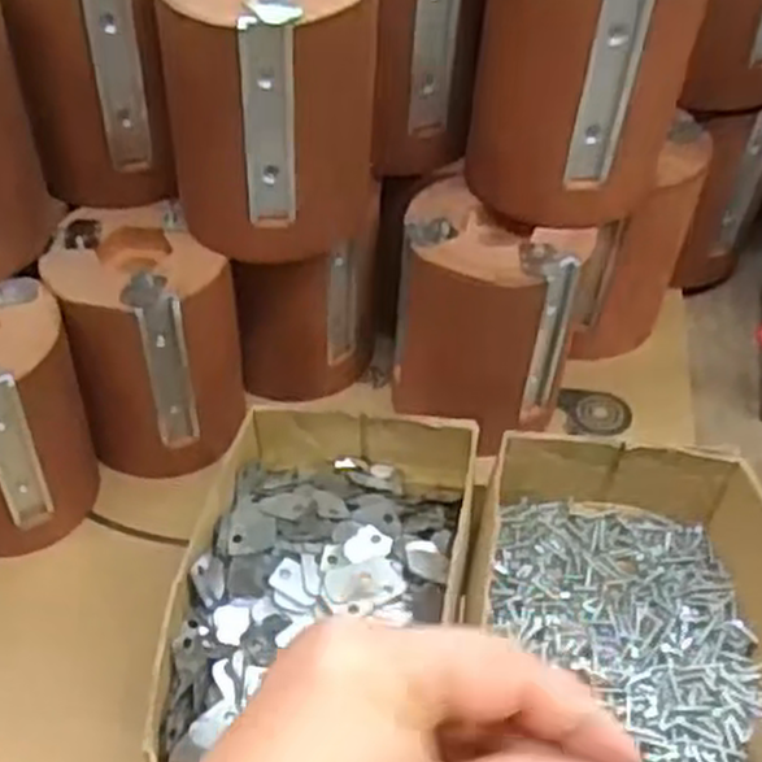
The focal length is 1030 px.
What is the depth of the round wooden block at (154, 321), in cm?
45.8
